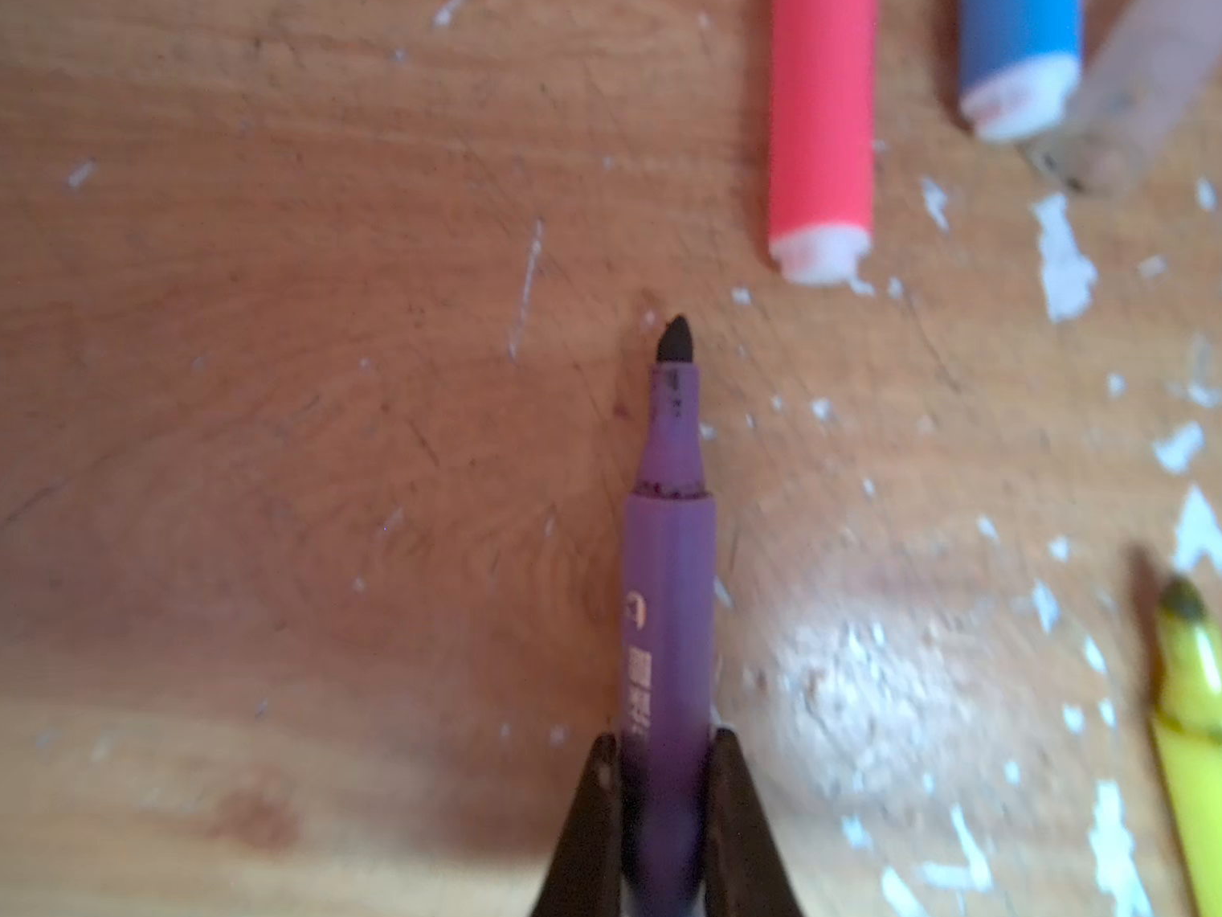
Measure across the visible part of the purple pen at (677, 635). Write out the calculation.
Real size: about 1.4 cm
Opposite edges: (623, 635), (712, 636)
Size in the image = sqrt((712 - 623)^2 + (636 - 635)^2) = 89 px
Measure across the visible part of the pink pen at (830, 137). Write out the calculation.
Real size: about 1.5 cm
Opposite edges: (771, 136), (873, 138)
Size in the image = sqrt((873 - 771)^2 + (138 - 136)^2) = 102 px
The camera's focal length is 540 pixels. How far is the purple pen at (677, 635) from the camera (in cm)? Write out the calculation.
Depth = focal length * real size / size in the image = 540 * 1.4 / 89 = 8.5 cm
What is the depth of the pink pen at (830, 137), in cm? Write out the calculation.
Depth = focal length * real size / size in the image = 540 * 1.5 / 102 = 7.9 cm
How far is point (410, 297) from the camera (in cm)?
9.2
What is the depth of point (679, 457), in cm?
8.4
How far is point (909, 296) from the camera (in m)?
0.095
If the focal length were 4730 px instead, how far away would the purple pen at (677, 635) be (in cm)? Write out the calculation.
Depth = focal length * real size / size in the image = 4730 * 1.4 / 89 = 74.4 cm
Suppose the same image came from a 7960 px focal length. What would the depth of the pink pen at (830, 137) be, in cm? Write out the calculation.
Depth = focal length * real size / size in the image = 7960 * 1.5 / 102 = 117.1 cm
